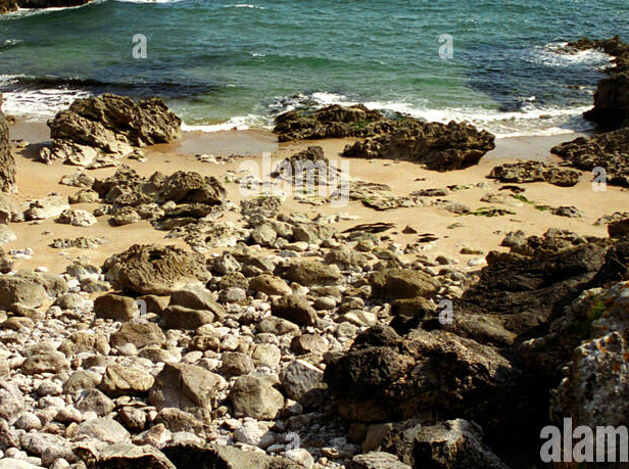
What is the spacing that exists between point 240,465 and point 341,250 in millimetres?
7873

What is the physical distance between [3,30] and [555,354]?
44933 millimetres

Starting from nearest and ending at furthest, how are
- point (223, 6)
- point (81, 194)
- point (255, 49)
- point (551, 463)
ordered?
1. point (551, 463)
2. point (81, 194)
3. point (255, 49)
4. point (223, 6)

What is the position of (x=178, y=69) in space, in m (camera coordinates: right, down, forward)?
(-6.21, -7.48, 35.82)

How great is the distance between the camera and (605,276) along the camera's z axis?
33.8 ft

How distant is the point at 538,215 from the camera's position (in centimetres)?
1897

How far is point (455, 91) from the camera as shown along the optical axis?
112 ft

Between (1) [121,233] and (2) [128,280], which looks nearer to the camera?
(2) [128,280]

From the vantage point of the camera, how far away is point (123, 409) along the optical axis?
30.4ft

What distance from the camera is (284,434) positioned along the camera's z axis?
9.19 meters

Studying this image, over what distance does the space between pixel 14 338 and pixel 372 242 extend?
763cm

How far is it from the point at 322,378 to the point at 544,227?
9.57 m

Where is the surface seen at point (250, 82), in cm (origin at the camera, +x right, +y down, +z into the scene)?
(-279, -662, 3435)

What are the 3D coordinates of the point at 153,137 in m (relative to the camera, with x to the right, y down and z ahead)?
(-5.16, -3.11, 25.22)

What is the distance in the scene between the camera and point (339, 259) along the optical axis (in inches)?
587

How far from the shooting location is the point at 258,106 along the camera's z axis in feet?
101

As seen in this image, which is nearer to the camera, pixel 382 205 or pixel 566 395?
pixel 566 395

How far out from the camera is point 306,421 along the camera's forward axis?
9481 mm

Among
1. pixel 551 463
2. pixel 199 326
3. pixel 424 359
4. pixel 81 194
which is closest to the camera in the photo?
pixel 551 463

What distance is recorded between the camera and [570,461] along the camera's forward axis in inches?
233

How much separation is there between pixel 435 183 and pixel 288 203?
16.4 feet

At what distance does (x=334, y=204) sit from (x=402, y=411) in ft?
35.5

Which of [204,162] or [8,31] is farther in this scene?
[8,31]
